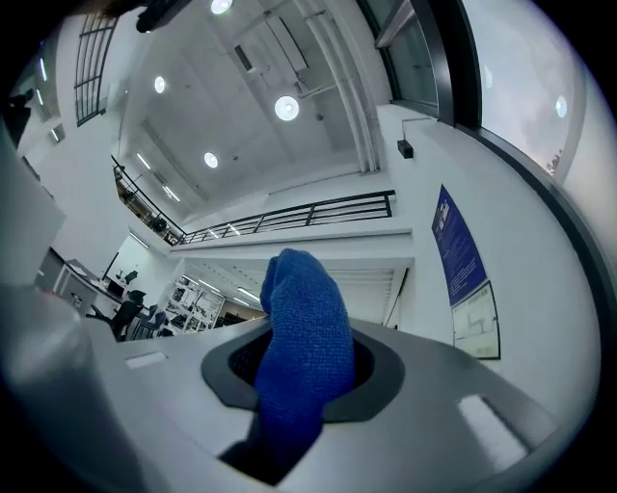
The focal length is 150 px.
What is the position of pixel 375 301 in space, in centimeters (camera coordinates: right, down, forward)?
(151.3, 131.5, 302.0)

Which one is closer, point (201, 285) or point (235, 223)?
point (235, 223)

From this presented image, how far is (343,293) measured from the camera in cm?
291.4

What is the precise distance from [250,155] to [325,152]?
2.287 meters

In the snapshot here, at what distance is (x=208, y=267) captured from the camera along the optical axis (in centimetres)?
436.7

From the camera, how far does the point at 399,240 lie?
1358 mm

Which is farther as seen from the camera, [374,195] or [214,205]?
[214,205]

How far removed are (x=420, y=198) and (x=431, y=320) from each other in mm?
808

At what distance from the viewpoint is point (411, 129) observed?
70.2 cm

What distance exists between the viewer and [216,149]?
12.461 ft

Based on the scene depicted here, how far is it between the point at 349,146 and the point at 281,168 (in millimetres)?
2054

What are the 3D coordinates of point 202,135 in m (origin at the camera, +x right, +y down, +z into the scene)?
(-3.389, -3.492, 3.384)

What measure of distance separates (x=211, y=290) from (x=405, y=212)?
22.992ft

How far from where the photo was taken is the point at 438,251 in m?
0.625

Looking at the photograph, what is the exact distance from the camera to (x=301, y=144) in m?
3.519

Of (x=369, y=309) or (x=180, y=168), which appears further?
(x=180, y=168)

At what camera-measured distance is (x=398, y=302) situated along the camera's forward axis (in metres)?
2.224

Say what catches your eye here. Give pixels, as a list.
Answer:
- blue cloth (304, 351)
